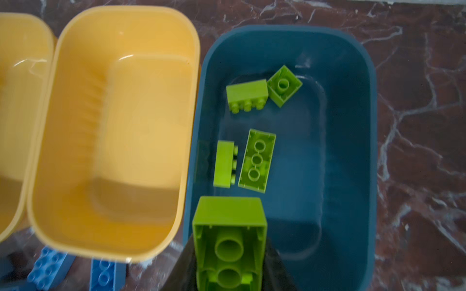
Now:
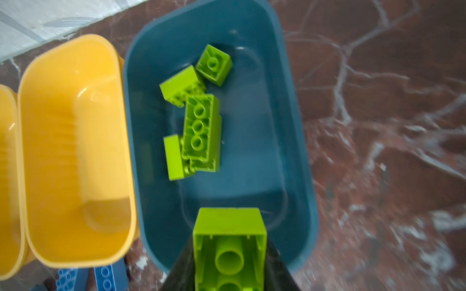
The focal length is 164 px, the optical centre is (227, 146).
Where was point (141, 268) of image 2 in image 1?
[144, 266]
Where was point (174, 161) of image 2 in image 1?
[223, 168]
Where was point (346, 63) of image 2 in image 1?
[396, 126]
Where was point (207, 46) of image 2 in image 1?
[283, 66]
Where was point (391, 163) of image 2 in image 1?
[413, 226]
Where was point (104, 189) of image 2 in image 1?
[121, 171]
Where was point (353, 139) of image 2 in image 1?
[387, 195]
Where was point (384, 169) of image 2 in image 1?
[406, 229]
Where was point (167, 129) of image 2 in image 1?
[215, 130]
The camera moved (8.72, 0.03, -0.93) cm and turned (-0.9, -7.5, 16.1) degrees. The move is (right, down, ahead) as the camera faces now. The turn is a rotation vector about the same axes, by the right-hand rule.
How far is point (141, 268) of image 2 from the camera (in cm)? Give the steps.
Same point in image 1: (144, 266)
Lens distortion: small, but non-square pixels can throw off triangulation
Estimated depth ~ 23.4 cm
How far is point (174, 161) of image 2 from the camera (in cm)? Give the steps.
Same point in image 1: (223, 168)
Lens distortion: small
Without the rotation = (223, 168) rotated by (0.9, 7.5, -16.1) degrees = (250, 163)
Shift in x = 250 - 174 = 76 px
Pixels from centre = 250 - 227 = 23 px
Depth = (focal length * move right - pixels from centre * move ahead) / shift = (164 * 8.72 - 23 * (-0.93)) / 76 = (1430.08 - (-21.39)) / 76 = 1451.47 / 76 = 19.1 cm
